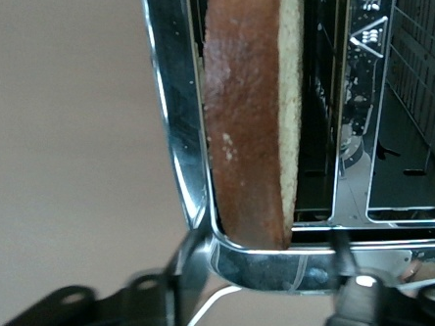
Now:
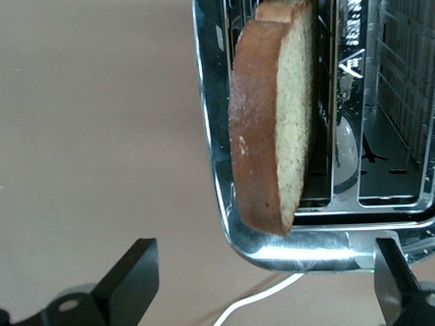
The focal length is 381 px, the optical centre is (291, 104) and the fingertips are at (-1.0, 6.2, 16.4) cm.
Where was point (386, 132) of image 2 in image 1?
[396, 118]
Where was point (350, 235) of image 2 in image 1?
[356, 255]
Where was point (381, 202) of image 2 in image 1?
[396, 215]
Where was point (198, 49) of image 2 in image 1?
[146, 12]
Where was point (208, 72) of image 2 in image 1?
[161, 46]
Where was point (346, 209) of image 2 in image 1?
[352, 224]
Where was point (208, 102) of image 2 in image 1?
[164, 85]
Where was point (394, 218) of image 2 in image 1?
[411, 235]
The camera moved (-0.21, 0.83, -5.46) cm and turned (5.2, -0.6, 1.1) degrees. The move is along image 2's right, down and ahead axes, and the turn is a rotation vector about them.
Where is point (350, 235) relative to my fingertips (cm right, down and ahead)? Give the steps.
Same point in image 1: (356, 255)
Lens distortion: small
Corrected for the turn = (356, 255) rotated by (-5.2, 0.6, -1.1) degrees = (366, 296)
Shift in y = 296 − 235 = 61 px
Pixels from centre = 296 − 104 = 192 px
Depth = (focal length × move down − pixels from centre × move ahead) / shift = (381 × 0.83 − 192 × (-5.46)) / 61 = (316.23 − (-1048.32)) / 61 = 1364.55 / 61 = 22.4 cm
Right of the camera = (x − centre x) × depth / focal length = (350 − 291) × 22.4 / 381 = 3.5 cm
Down from the camera = (y − centre y) × depth / focal length = (235 − 104) × 22.4 / 381 = 7.7 cm
Offset = (right, down, depth) − fingertips = (3.5, 7.7, 22.4) − (-1.0, 6.2, 16.4) = (4.5, 1.5, 6.0) cm
Between the fingers? no
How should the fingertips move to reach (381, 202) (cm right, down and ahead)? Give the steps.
Same point in image 1: (396, 215)
Lens distortion: small
Corrected for the turn = (396, 215) rotated by (-5.2, 0.6, -1.1) degrees = (406, 252)
Shift in y = 252 − 202 = 50 px
Pixels from centre = 252 − 104 = 148 px
Depth = (focal length × move down − pixels from centre × move ahead) / shift = (381 × 0.83 − 148 × (-5.46)) / 50 = (316.23 − (-808.08)) / 50 = 1124.31 / 50 = 22.5 cm
Right of the camera = (x − centre x) × depth / focal length = (381 − 291) × 22.5 / 381 = 5.3 cm
Down from the camera = (y − centre y) × depth / focal length = (202 − 104) × 22.5 / 381 = 5.8 cm
Offset = (right, down, depth) − fingertips = (5.3, 5.8, 22.5) − (-1.0, 6.2, 16.4) = (6.3, -0.4, 6.1) cm
Between the fingers? no
